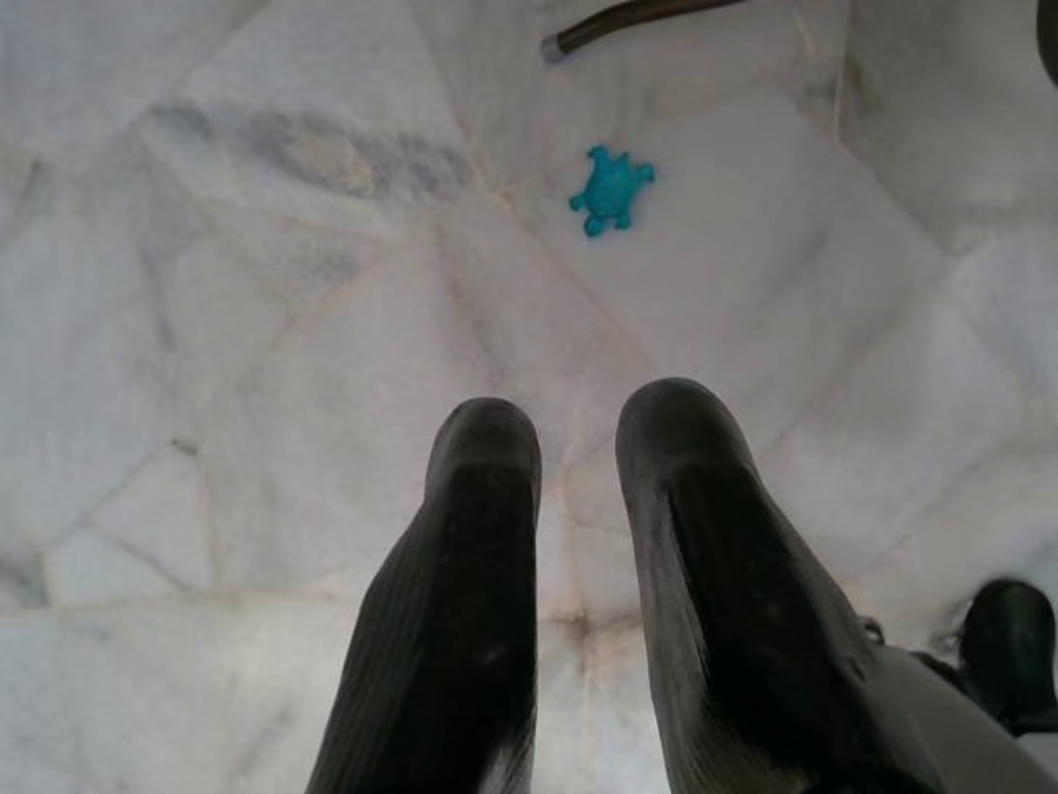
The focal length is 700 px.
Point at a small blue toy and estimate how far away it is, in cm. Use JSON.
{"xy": [607, 197], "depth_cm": 70.8}
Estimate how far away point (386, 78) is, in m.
0.76
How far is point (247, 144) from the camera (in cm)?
78.9
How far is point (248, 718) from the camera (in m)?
0.75
